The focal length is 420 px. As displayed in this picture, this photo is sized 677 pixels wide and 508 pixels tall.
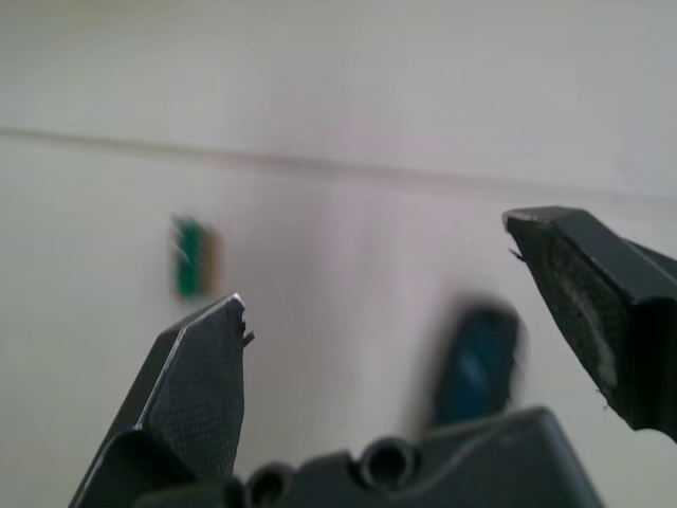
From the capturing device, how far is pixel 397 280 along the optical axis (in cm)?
23.5

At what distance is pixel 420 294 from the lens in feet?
0.762

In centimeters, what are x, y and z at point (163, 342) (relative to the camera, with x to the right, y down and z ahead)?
(-3.3, 1.7, 7.7)

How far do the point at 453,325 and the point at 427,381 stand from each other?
0.034 meters

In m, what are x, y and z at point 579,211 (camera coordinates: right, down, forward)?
(0.045, -0.007, 0.076)

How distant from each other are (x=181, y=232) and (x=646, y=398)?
211mm

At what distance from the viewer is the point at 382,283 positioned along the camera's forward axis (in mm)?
234

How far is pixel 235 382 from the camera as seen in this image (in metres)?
0.092

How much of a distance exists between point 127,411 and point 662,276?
8.3 cm

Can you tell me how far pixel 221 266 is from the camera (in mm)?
222

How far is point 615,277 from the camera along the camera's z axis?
0.203 ft

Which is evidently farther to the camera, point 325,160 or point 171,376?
point 325,160

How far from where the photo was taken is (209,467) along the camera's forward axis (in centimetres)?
7.1

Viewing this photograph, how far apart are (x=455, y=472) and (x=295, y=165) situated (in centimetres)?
22.4

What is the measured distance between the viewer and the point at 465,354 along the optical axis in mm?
220

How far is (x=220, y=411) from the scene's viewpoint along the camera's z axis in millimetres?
81

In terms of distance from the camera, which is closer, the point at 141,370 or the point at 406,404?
the point at 141,370

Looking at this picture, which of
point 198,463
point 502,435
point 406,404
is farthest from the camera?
point 406,404

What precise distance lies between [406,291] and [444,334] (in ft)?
0.102

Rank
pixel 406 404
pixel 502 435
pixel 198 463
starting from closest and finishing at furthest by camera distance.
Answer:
pixel 502 435 → pixel 198 463 → pixel 406 404

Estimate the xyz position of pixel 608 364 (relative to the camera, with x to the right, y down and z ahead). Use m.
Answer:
(0.044, 0.018, 0.067)

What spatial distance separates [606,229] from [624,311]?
0.058ft
